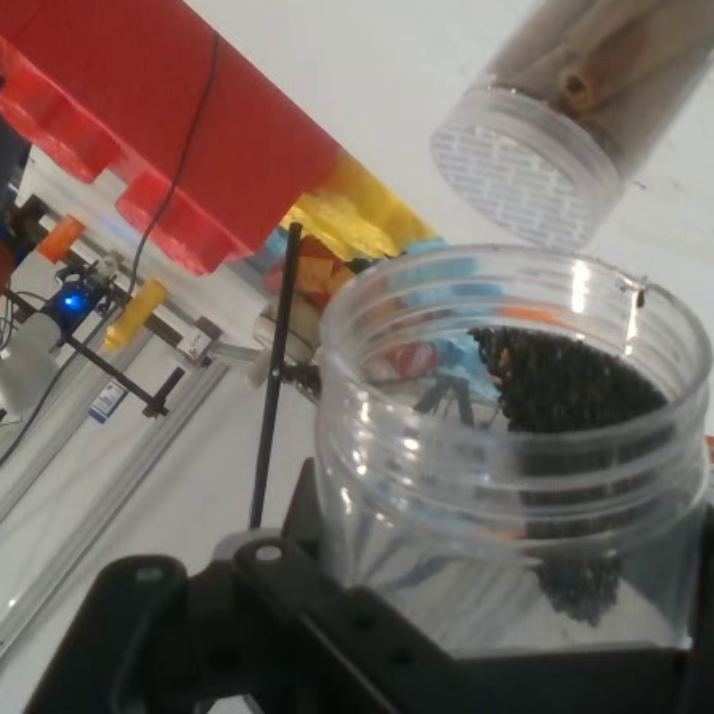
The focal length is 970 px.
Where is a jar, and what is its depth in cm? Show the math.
Location: (565, 116)
Opposite edges: (533, 12), (674, 115)
Size in pixels = √((674 - 533)² + (115 - 12)²) = 175 px
Real size ≈ 5.8 cm
Distance = focal length × real size / size in pixels = 970 × 5.8 / 175 = 32.1 cm
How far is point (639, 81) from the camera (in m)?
0.309
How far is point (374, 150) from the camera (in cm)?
67.9
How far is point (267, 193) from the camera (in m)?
0.933
